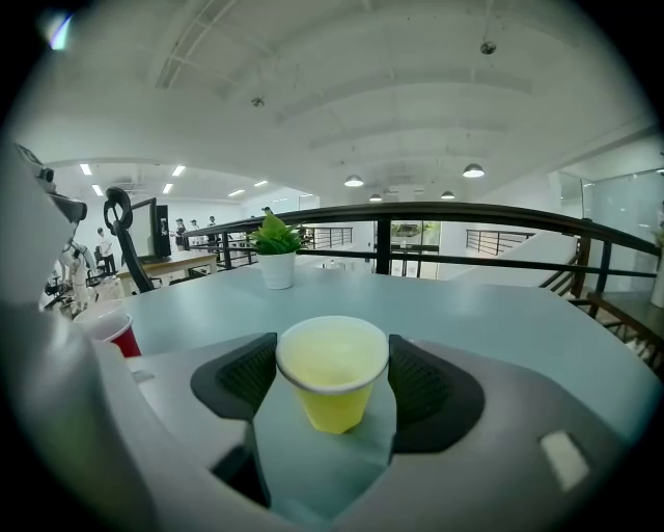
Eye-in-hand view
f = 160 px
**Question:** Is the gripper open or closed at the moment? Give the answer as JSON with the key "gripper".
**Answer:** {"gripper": "open"}

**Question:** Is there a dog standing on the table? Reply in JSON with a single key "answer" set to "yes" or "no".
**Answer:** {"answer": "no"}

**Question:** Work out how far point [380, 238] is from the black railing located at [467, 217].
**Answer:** Approximately 0.39 m.

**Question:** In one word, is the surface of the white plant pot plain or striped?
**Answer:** Plain

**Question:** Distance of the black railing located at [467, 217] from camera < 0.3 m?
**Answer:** Nope

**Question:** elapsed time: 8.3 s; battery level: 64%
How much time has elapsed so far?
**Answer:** The elapsed time is 8.3 s.

